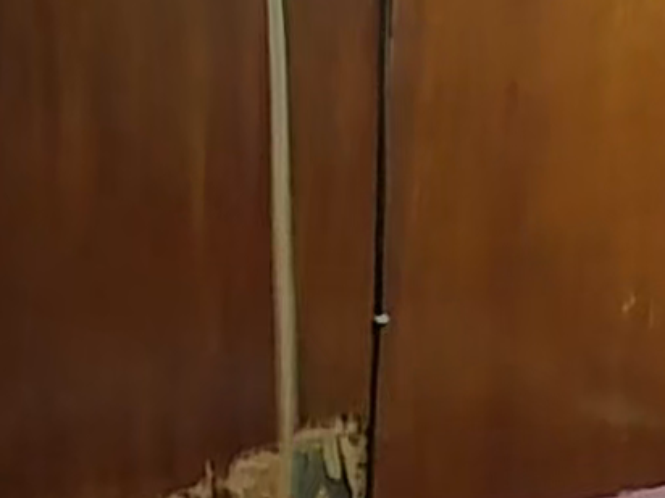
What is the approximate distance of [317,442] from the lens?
93.8cm

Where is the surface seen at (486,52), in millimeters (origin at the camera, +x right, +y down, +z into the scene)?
(139, -176, 1048)

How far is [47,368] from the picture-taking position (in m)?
0.936

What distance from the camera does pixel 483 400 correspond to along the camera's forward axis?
1196mm

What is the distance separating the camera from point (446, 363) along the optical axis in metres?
1.155

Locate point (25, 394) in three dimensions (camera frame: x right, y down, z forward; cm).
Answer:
(-23.7, 11.4, 93.3)

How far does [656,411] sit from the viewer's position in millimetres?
1268

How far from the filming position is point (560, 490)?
4.155 feet

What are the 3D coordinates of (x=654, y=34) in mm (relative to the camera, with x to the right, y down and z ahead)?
(283, -189, 1011)

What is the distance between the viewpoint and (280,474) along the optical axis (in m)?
0.929

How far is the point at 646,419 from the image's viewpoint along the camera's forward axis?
1264 millimetres

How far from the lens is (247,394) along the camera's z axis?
1.003 m
